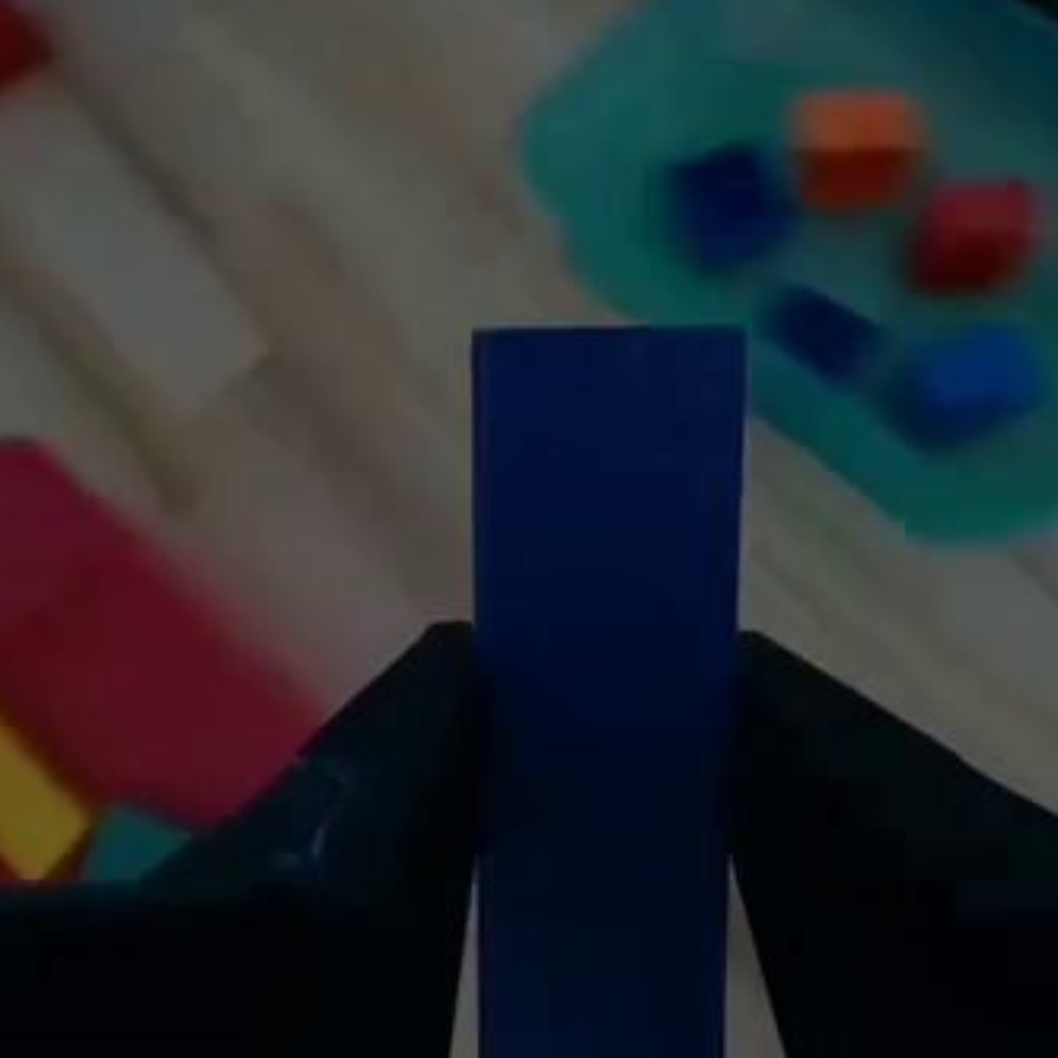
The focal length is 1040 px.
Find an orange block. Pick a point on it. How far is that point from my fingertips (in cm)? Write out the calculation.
Where the fingertips would meet: at (610, 670), depth: about 10.9 cm
Orange block: at (855, 122), depth: about 31.9 cm
Ahead = object depth - fingertip depth = 31.9 - 10.9 = 21.0 cm
Right of the fingertips: about 9.6 cm
Down from the fingertips: about -13.3 cm
Total distance = sqrt(ahead^2 + right^2 + down^2) = sqrt(21.0^2 + 9.6^2 + (-13.3)^2) = 26.6 cm
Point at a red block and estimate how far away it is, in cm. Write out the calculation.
Pixel: (976, 231)
Edge pixels: (913, 234), (1037, 234)
Apparent size = 1037 - 913 = 124 px
Real size: about 3.5 cm
Distance = focal length * real size / apparent size = 1040 * 3.5 / 124 = 29.4 cm
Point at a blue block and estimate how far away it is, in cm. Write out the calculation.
Pixel: (728, 186)
Edge pixels: (677, 226), (786, 183)
Apparent size = sqrt((786 - 677)^2 + (226 - 183)^2) = 117 px
Real size: about 3.8 cm
Distance = focal length * real size / apparent size = 1040 * 3.8 / 117 = 33.8 cm
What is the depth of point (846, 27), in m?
0.337
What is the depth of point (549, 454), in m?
0.094
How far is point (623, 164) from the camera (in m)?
0.356
